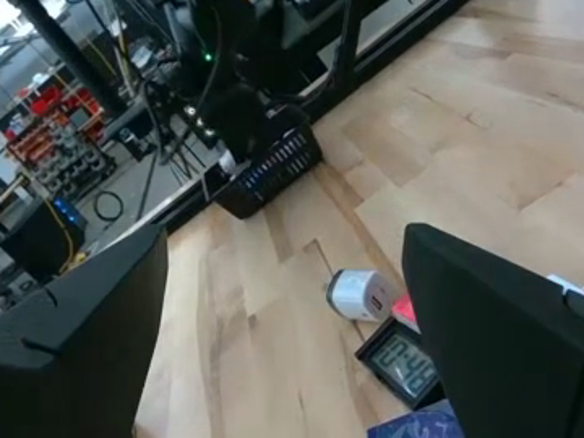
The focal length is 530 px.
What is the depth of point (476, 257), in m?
0.087
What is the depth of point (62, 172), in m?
4.146
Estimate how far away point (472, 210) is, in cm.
37.4
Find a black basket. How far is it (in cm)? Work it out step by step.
Pixel: (291, 159)
Edge pixels: (225, 208), (314, 137)
Apparent size = sqrt((314 - 225)**2 + (208 - 137)**2) = 114 px
True size ~ 13.3 cm
Depth = focal length * true size / apparent size = 530 * 13.3 / 114 = 61.8 cm
